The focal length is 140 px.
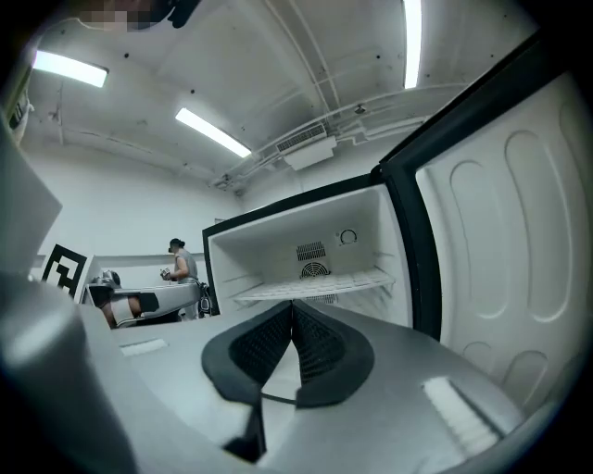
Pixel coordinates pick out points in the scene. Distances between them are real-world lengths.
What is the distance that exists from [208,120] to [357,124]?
8.048ft

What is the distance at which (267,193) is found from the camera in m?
3.51

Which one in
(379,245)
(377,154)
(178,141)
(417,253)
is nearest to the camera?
(417,253)

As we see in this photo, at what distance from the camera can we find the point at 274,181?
11.235 ft

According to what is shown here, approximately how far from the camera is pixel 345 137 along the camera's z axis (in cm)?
222.2

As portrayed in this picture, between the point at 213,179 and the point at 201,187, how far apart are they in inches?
14.24

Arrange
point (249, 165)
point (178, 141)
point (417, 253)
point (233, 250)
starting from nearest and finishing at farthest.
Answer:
1. point (417, 253)
2. point (233, 250)
3. point (178, 141)
4. point (249, 165)

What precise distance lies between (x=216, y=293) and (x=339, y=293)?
34.0 centimetres

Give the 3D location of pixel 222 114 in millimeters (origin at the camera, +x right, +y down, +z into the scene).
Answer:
(-1216, -2032, 1776)

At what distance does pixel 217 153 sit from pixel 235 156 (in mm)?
411

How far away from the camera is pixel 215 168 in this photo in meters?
2.85

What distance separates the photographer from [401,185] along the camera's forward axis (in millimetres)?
137

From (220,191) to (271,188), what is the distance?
1367mm

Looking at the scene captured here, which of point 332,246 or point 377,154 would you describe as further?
point 377,154

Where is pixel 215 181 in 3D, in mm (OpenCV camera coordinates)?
(-1942, -1281, 3046)

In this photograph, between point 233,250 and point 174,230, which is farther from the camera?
point 174,230

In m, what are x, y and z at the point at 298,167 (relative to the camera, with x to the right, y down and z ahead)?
(0.092, -1.495, 2.938)

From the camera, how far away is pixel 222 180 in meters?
3.11

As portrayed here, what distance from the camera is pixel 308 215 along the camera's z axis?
0.872ft

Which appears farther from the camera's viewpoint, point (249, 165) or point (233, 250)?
point (249, 165)

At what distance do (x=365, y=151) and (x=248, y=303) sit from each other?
3288 mm

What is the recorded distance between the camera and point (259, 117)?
2.07 meters

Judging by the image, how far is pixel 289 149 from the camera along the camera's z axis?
7.926 ft
